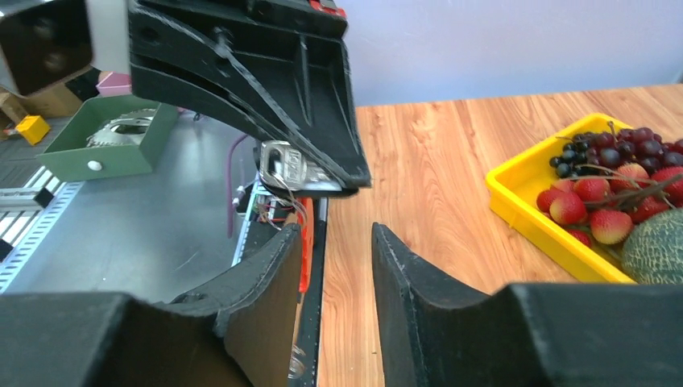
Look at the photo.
(1) Estimate, in the real 3D scene, the distance from the surface at (x=500, y=185) to the surface at (x=279, y=128). Report lengths in m. Round it.
Solution: Approx. 0.38 m.
(2) Estimate, in the real 3D scene, the distance from the surface at (x=197, y=221) to the surface at (x=666, y=167). Report lengths in m. Round it.
Solution: Approx. 0.64 m.
(3) Estimate, in the real 3D scene, the distance from the surface at (x=329, y=268) to the surface at (x=521, y=170). Report lengths in m. Round it.
Solution: Approx. 0.31 m.
(4) How far back from the lens is the surface at (x=469, y=172), in m? Round it.
Solution: Approx. 0.56 m.
(5) please estimate depth for the surface at (x=329, y=268)
Report lengths in m. Round it.
Solution: Approx. 0.47 m.
